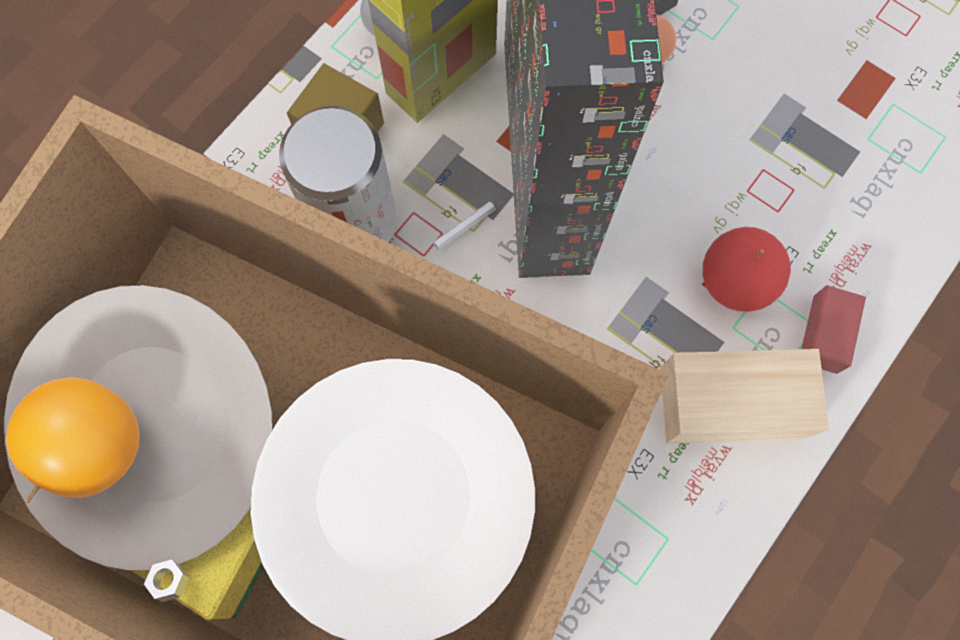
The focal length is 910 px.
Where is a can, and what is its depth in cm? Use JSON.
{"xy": [340, 168], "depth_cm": 57.6}
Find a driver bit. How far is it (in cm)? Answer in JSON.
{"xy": [464, 225], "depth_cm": 68.9}
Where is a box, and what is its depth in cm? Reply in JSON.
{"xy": [575, 121], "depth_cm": 44.9}
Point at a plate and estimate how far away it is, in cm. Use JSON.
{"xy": [177, 416], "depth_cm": 55.0}
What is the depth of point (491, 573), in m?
0.506
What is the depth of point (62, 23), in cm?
154.6
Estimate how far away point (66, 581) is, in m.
0.526
